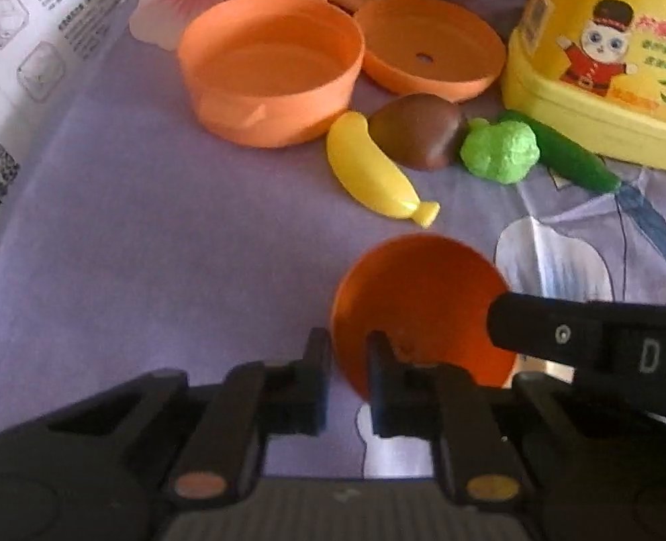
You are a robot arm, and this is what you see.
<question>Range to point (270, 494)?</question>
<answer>~6.2 cm</answer>
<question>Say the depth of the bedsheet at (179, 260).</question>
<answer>~20.2 cm</answer>
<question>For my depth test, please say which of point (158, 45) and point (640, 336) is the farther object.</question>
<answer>point (158, 45)</answer>
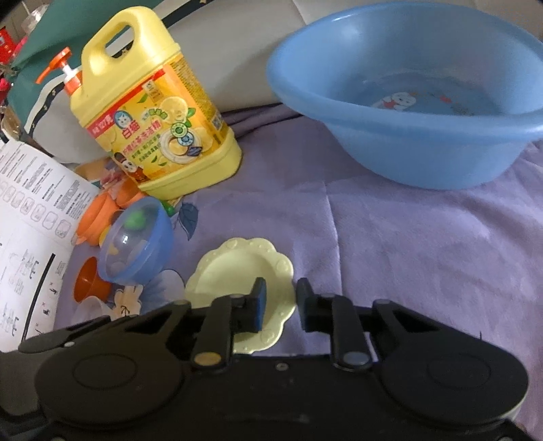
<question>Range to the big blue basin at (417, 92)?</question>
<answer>~23.3 cm</answer>
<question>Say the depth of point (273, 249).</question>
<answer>~16.8 cm</answer>
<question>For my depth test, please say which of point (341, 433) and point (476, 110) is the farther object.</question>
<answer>point (476, 110)</answer>
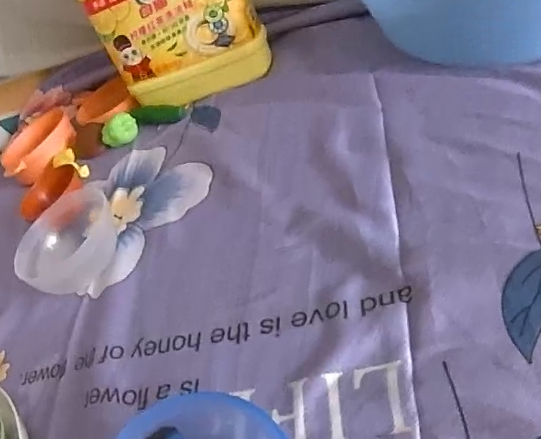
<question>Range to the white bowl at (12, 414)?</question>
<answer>~30.1 cm</answer>
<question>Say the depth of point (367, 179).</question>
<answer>~35.1 cm</answer>
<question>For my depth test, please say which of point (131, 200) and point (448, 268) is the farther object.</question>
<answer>point (131, 200)</answer>
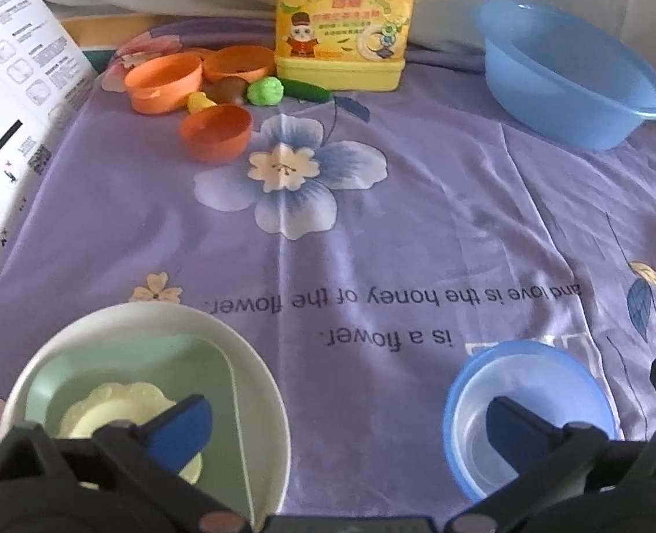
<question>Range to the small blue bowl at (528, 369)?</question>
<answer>~22.2 cm</answer>
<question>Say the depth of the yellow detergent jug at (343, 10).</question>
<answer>~39.3 cm</answer>
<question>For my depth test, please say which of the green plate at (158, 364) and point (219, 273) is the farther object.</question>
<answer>point (219, 273)</answer>
